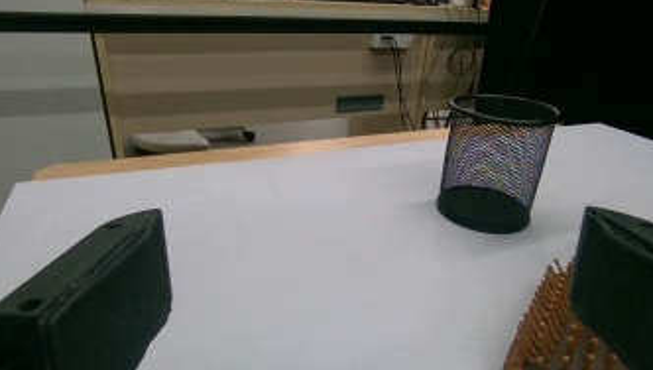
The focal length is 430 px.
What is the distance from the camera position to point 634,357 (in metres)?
0.075

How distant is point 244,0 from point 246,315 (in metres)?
1.322

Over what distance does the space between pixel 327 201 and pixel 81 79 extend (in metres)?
1.157

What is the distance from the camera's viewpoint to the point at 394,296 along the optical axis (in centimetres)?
28.1

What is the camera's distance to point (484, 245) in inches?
13.59

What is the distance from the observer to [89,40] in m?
1.221

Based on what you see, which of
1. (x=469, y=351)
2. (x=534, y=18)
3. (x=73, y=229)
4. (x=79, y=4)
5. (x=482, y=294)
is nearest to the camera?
(x=469, y=351)

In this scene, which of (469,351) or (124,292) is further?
(469,351)

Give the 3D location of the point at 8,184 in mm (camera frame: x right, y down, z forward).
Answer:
(-953, -3, 1263)

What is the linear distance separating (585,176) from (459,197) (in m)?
0.223

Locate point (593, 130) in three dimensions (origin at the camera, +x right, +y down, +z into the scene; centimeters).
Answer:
(41.0, -8.3, 66.0)

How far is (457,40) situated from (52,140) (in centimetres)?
148.3

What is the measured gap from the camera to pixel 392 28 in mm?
1294

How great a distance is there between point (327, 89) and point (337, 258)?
1.354 meters

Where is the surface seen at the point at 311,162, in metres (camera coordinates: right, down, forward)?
(-0.017, -0.025, 0.488)

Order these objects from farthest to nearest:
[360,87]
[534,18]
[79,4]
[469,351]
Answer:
[360,87] → [534,18] → [79,4] → [469,351]

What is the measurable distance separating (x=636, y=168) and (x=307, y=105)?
3.965 ft

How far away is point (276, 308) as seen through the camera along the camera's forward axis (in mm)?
265

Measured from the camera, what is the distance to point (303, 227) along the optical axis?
357 mm

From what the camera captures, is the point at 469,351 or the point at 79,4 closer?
the point at 469,351

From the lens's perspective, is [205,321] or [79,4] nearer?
[205,321]

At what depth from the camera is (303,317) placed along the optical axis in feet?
0.845

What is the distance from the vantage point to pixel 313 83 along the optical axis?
62.08 inches
